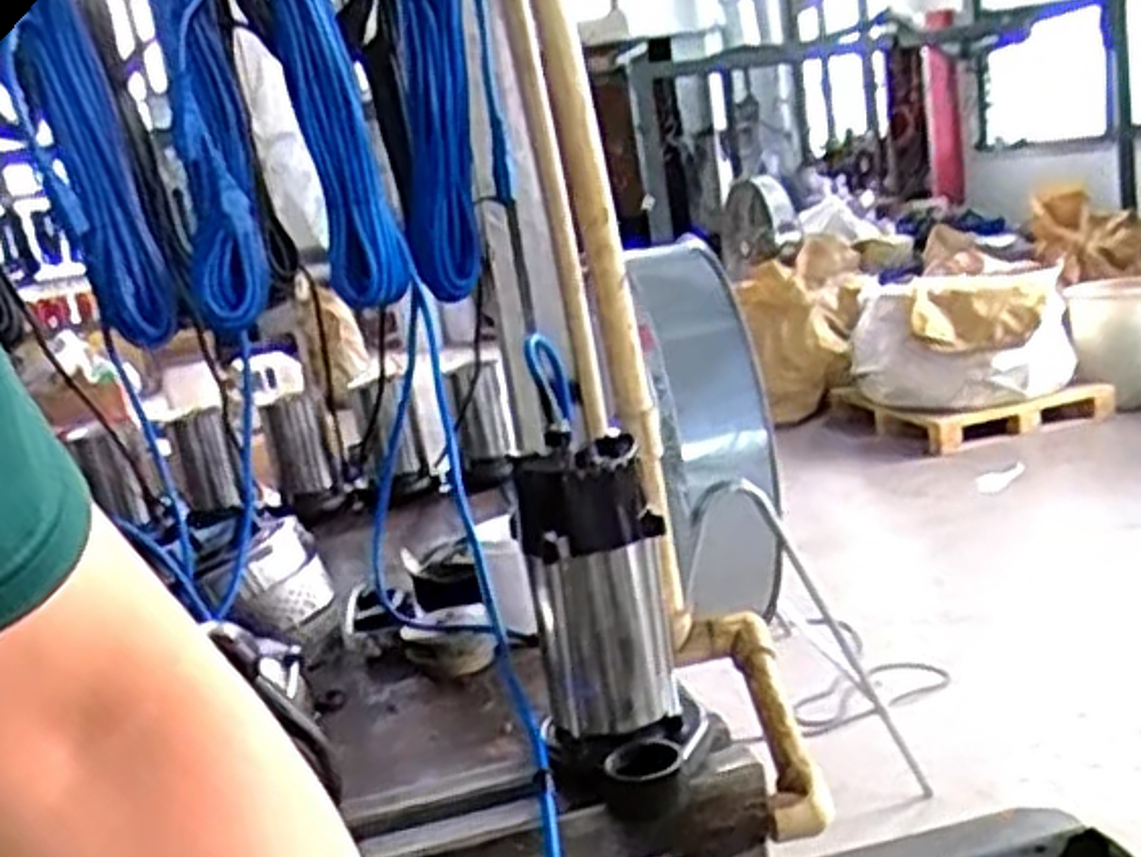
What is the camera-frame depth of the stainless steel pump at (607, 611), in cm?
81.5
